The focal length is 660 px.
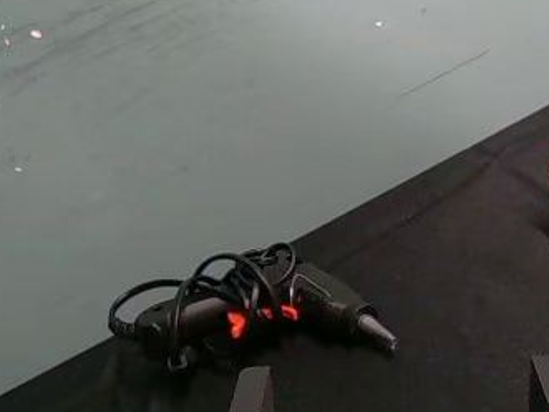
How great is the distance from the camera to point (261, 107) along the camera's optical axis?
713mm

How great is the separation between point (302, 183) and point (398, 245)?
0.356 metres

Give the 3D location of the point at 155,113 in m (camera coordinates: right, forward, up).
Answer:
(-0.122, 0.699, 0.097)

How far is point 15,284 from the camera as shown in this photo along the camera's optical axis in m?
0.754

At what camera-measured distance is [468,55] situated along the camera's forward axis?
28.56 inches

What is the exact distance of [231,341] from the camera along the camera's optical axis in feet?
1.229

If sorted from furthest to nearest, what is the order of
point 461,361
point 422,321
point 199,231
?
point 199,231
point 422,321
point 461,361

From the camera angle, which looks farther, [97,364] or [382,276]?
[97,364]

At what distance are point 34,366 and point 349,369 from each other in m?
0.557

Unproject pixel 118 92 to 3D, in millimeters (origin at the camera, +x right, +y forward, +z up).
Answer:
(-156, 684, 117)

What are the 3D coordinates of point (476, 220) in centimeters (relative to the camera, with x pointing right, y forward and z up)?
(12.4, 39.2, -0.9)

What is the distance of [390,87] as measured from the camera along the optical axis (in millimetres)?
726

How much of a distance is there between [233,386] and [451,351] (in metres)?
0.123

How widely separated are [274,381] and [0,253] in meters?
0.473

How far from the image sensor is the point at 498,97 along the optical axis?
752mm

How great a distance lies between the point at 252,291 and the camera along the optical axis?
37.0cm

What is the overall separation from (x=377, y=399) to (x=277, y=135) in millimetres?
450

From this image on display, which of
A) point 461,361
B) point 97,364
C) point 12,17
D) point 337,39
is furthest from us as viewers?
point 337,39

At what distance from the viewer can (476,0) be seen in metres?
0.699

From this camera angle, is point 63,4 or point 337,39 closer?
point 63,4

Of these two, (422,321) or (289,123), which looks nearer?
(422,321)

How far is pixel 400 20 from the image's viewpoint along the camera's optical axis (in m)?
0.696

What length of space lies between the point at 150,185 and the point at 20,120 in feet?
0.463
